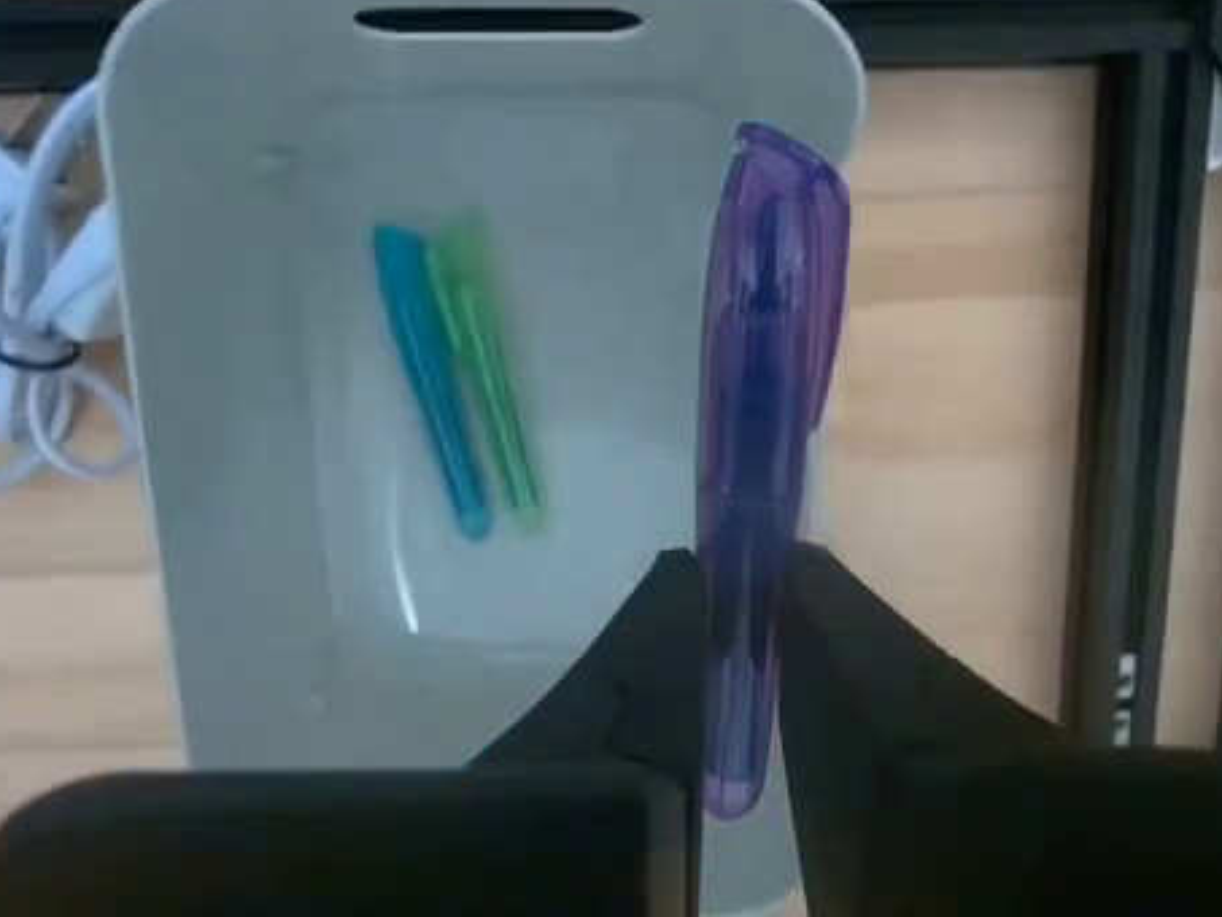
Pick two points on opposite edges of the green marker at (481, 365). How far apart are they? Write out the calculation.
True span ≈ 8.5 cm
Edges: (452, 221), (513, 516)
Span in pixels = √((513 - 452)² + (516 - 221)²) = 301 px
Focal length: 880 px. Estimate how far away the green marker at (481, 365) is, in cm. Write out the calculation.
Distance from the camera = focal length · true span / span in pixels = 880 · 8.5 / 301 = 24.9 cm
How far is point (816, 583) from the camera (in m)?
0.092
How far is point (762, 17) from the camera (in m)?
0.169
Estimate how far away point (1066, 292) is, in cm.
25.5
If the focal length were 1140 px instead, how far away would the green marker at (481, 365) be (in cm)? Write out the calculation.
Distance from the camera = focal length · true span / span in pixels = 1140 · 8.5 / 301 = 32.2 cm
